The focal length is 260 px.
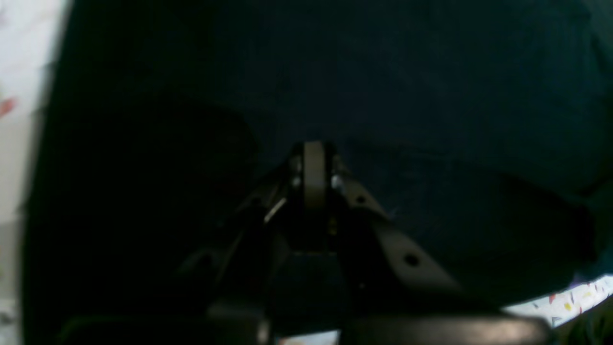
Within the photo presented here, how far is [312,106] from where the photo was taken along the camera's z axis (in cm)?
15.2

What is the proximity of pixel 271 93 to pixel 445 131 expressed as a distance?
0.132 metres

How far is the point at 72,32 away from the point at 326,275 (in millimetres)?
172

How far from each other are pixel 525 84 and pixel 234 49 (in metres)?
0.245

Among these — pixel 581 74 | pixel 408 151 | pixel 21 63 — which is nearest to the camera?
pixel 21 63

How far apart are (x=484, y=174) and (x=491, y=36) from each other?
0.364 feet

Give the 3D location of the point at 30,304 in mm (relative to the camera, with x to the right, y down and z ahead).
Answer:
(-120, 55, 108)

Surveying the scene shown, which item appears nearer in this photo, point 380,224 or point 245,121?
point 380,224

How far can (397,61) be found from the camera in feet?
0.570

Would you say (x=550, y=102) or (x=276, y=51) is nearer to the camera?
(x=276, y=51)

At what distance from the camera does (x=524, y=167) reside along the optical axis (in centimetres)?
22.6

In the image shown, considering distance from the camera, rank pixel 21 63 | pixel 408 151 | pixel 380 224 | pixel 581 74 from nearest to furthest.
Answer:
1. pixel 380 224
2. pixel 21 63
3. pixel 408 151
4. pixel 581 74

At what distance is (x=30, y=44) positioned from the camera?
0.344 feet

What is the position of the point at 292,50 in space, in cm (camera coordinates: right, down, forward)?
(-1.0, -7.0, 14.5)

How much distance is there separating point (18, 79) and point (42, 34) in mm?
21

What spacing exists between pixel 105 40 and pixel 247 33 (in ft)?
0.209

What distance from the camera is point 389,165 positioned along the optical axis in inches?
6.89

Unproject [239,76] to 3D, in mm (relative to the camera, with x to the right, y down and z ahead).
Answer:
(-38, -51, 136)

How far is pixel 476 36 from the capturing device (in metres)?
0.202

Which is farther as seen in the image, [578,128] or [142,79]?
[578,128]

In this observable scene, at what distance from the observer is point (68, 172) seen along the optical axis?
112 mm

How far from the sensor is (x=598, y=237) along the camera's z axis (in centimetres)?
24.4

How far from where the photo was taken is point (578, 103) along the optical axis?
0.825 feet
